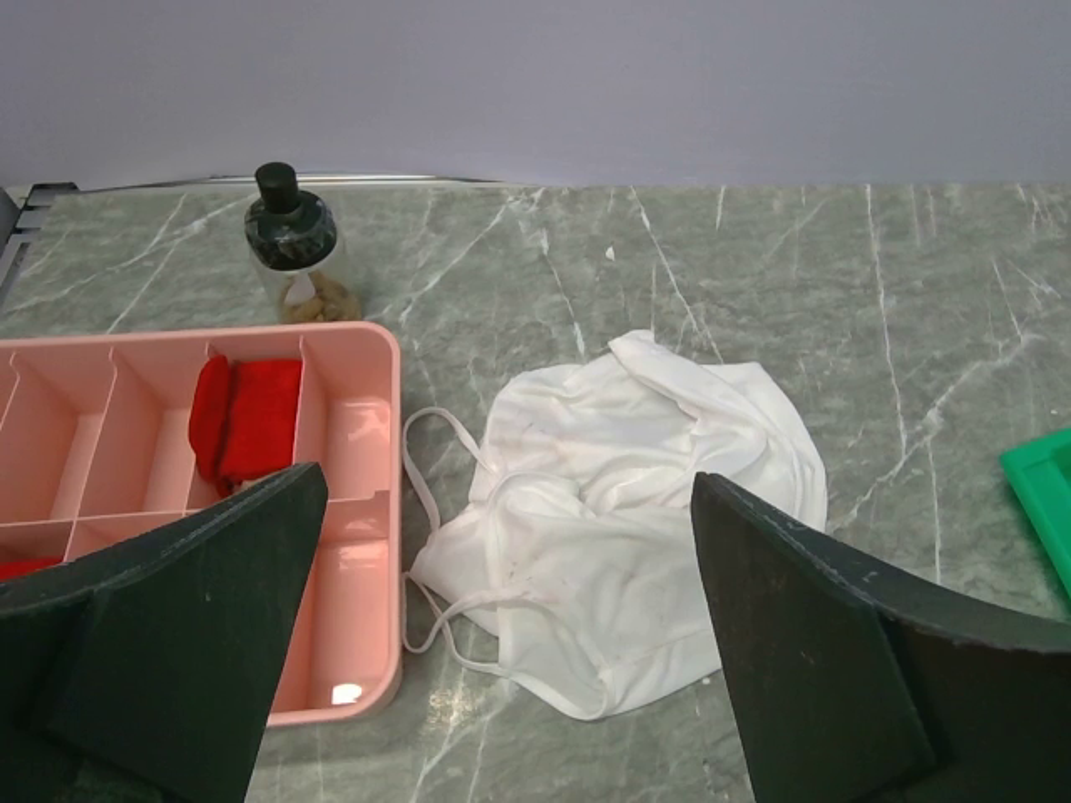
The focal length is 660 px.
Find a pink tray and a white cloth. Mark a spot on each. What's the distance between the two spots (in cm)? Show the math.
Pink tray: at (97, 469), depth ≈ 38.5 cm
White cloth: at (566, 556), depth ≈ 40.5 cm
Difference across the image ≈ 28.5 cm
Depth difference = 40.5 - 38.5 = 2.0 cm
Distance = sqrt(difference across the image^2 + depth difference^2) = sqrt(28.5^2 + 2.0^2) = 28.6 cm
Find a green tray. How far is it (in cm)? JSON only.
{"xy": [1040, 464], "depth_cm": 44.2}
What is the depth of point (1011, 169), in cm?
65.0
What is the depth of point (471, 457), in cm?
46.9
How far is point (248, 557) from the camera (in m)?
0.110
